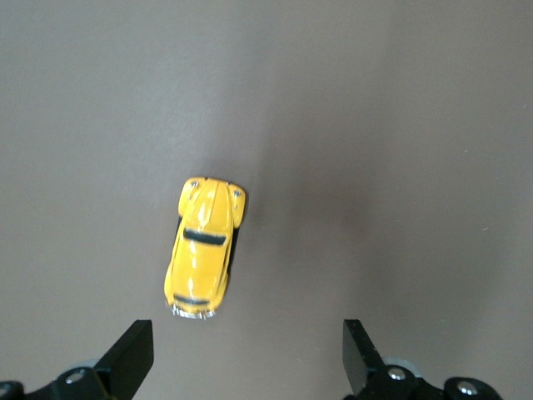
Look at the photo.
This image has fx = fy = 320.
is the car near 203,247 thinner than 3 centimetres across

no

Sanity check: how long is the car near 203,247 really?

about 10.8 centimetres

